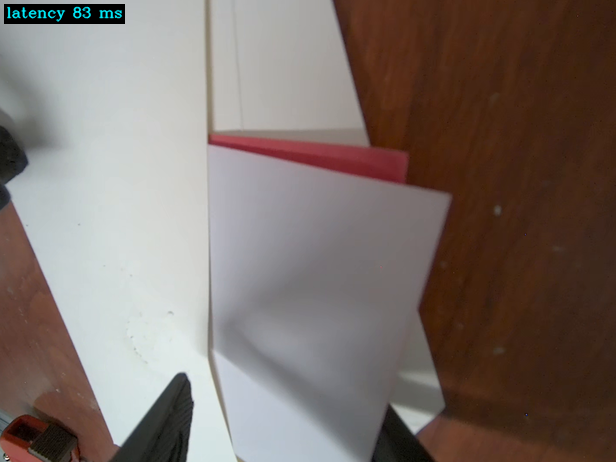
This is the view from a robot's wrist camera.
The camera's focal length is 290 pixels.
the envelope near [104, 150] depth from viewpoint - 8.1 centimeters
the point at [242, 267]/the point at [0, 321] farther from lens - The point at [0, 321]
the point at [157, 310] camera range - 10.8 centimeters
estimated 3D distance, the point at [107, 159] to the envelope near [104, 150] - 0.3 centimeters
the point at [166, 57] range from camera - 6.6 centimeters
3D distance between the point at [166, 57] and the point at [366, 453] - 10.8 centimeters
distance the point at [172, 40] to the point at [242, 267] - 5.7 centimeters
